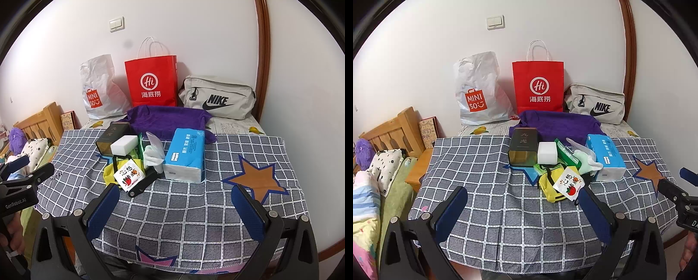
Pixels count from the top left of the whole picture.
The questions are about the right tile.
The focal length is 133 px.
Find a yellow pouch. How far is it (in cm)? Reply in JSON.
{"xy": [550, 185], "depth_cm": 29.3}
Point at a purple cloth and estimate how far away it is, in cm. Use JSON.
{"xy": [558, 125], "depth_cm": 55.1}
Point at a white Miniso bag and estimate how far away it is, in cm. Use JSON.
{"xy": [480, 92], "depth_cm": 47.7}
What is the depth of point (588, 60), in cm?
55.1
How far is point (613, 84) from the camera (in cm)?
61.7
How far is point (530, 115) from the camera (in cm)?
59.5
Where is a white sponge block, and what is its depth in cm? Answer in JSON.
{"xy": [547, 153], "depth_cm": 32.4}
